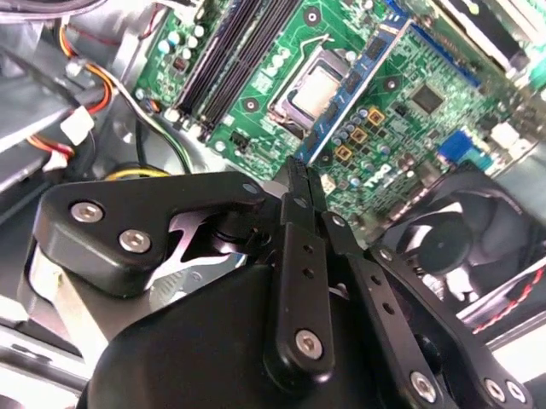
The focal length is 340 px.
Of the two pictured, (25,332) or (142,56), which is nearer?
(25,332)

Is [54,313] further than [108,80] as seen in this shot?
No

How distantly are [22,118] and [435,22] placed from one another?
222 millimetres

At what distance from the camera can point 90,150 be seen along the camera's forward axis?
29.6 cm

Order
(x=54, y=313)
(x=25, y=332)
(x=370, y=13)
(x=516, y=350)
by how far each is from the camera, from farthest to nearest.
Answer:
(x=370, y=13) > (x=25, y=332) > (x=516, y=350) > (x=54, y=313)

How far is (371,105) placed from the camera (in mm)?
258

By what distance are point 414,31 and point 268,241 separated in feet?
0.66

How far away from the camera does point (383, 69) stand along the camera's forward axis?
0.799ft

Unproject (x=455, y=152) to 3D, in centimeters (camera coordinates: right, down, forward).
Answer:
(14.8, -3.9, 27.1)

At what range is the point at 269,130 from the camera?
27.2 cm

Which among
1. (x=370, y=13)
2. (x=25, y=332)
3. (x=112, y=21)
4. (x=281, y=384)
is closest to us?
(x=281, y=384)

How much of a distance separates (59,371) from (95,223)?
17.6cm

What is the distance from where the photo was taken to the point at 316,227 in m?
0.13

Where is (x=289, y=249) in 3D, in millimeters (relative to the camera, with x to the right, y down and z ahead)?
(5, 13, 91)

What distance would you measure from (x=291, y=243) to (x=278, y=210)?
0.090 feet

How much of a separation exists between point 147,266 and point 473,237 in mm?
186

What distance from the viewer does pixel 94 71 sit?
232 mm

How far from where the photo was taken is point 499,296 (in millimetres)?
159

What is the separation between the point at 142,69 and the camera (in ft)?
0.85

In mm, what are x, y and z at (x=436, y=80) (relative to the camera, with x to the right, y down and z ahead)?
(121, -89, 246)

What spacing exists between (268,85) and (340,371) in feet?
0.72

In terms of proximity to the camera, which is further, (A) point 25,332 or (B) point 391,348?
(A) point 25,332

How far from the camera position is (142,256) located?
72mm
